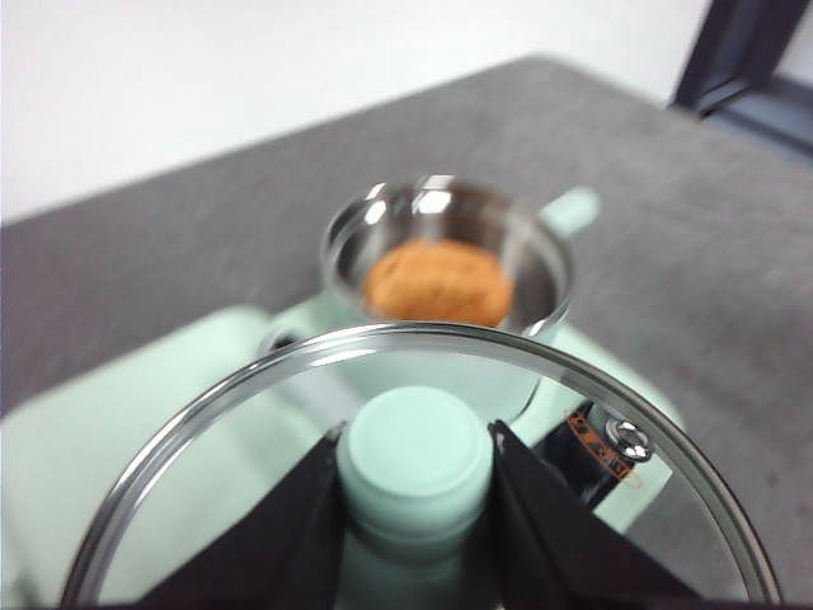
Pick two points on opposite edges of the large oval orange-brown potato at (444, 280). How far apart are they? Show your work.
Real size ≈ 8.9 cm
Opposite edges: (367, 274), (511, 286)
Size in the image = √((511 - 367)² + (286 - 274)²) = 144 px
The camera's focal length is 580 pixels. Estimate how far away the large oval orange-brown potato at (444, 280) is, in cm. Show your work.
Distance = focal length × real size / size in the image = 580 × 8.9 / 144 = 35.8 cm
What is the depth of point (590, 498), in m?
0.333
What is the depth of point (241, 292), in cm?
51.6
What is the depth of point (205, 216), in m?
0.592
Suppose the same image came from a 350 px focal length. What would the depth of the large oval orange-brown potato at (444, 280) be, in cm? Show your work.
Distance = focal length × real size / size in the image = 350 × 8.9 / 144 = 21.6 cm
